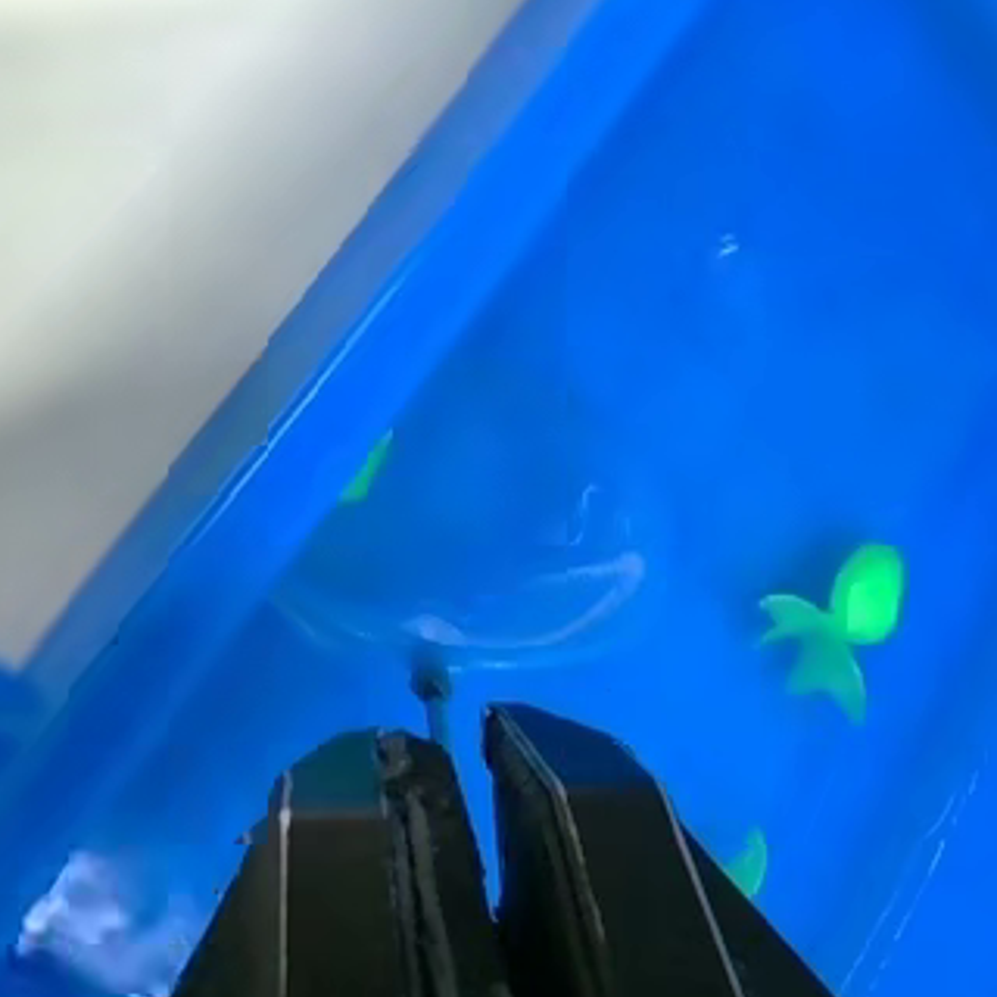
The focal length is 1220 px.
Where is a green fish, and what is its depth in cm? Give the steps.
Position in the image: (861, 615)
Endpoints: (798, 693), (850, 556)
Apparent size = √((850 − 798)² + (693 − 556)²) = 147 px
True size ≈ 3.0 cm
Distance = focal length × true size ÷ apparent size = 1220 × 3.0 ÷ 147 = 24.9 cm
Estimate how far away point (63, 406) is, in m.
0.187
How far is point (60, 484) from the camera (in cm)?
18.7
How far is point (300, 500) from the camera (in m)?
0.123
